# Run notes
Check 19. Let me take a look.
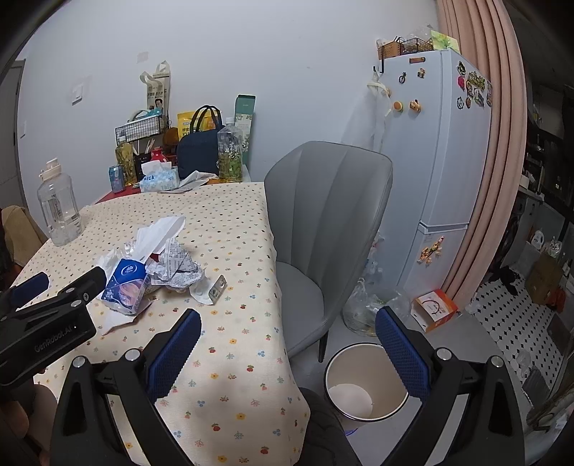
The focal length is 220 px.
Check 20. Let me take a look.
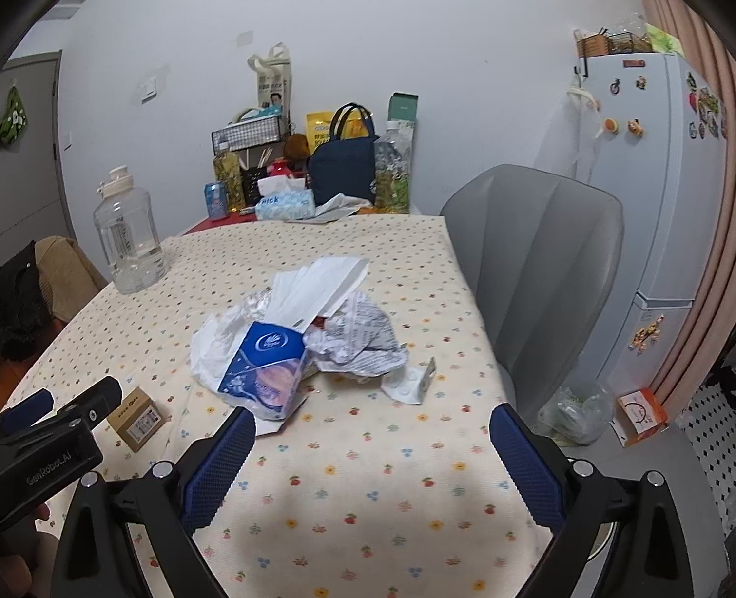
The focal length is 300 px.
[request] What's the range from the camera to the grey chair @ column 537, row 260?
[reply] 576 mm.
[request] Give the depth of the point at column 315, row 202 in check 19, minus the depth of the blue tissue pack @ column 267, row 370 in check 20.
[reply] 520 mm.
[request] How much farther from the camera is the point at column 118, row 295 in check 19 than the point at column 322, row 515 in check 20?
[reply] 59 mm.
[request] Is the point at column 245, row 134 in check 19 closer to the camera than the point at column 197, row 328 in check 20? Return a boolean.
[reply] False
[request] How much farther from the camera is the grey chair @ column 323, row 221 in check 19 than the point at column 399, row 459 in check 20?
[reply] 524 mm.
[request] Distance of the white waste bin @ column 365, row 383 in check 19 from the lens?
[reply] 622 mm.
